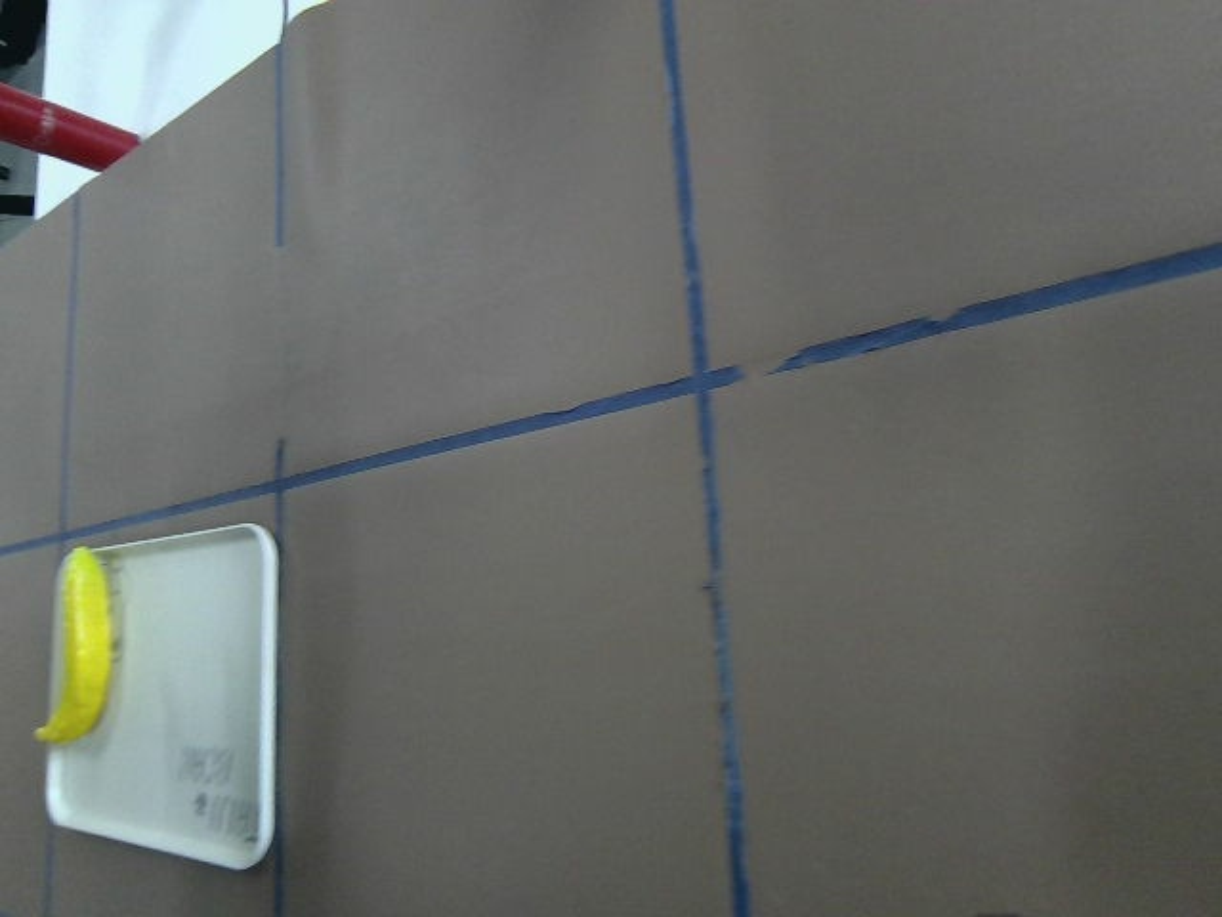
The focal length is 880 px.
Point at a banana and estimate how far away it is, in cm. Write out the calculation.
Location: (86, 593)
Endpoints: (66, 741), (98, 560)
Span in the image = sqrt((98 - 66)**2 + (741 - 560)**2) = 184 px
Physical span ~ 17.3 cm
Depth = focal length * physical span / span in the image = 880 * 17.3 / 184 = 82.7 cm
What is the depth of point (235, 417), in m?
0.767
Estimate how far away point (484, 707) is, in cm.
56.0
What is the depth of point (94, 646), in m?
0.841
